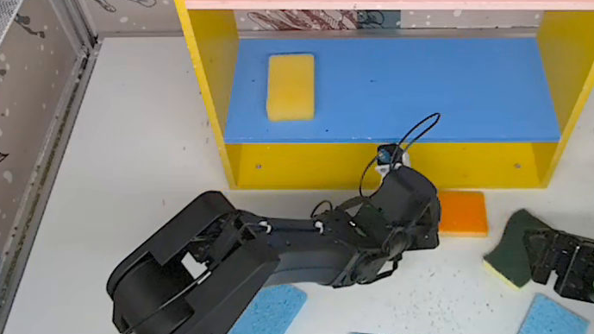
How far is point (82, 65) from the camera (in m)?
1.250
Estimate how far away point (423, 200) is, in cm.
75.3
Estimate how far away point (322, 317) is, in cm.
88.8
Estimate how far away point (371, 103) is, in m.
0.947
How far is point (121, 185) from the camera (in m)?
1.021
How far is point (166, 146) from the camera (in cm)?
107.4
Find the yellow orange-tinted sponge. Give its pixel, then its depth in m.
(290, 77), 0.946 m
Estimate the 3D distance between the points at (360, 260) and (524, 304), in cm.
33.4
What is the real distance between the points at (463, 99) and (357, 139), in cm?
17.2
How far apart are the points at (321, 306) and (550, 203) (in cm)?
39.5
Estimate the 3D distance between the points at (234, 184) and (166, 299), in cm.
50.8
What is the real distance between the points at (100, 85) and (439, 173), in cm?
64.4
